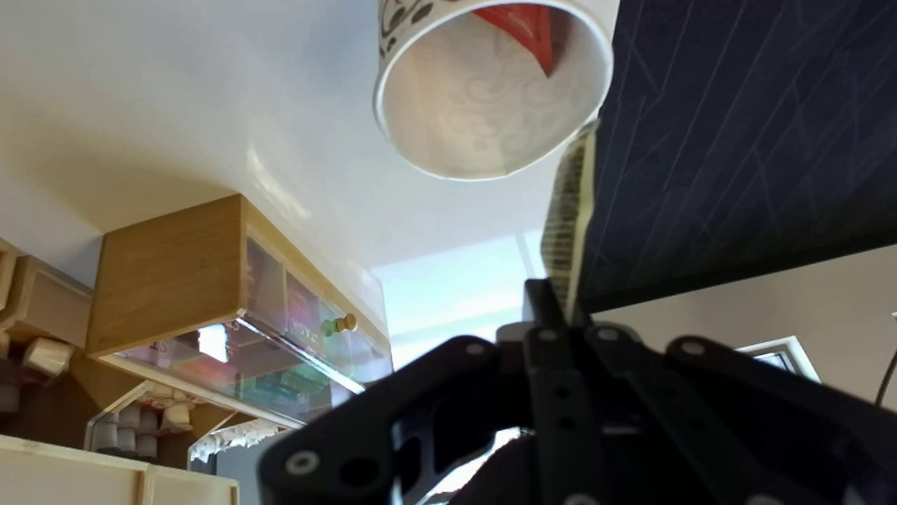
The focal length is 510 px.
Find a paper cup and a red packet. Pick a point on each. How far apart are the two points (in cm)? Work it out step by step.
Paper cup: pixel (474, 114), depth ≈ 23.5 cm
Red packet: pixel (534, 37), depth ≈ 21.7 cm
Difference in the image plane ≈ 3.7 cm
Depth difference = 23.5 − 21.7 = 1.8 cm
Distance = √(difference in the image plane² + depth difference²) = √(3.7² + 1.8²) = 4.1 cm
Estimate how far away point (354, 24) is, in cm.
27.3
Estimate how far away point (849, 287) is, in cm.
286.1
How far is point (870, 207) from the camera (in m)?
2.52
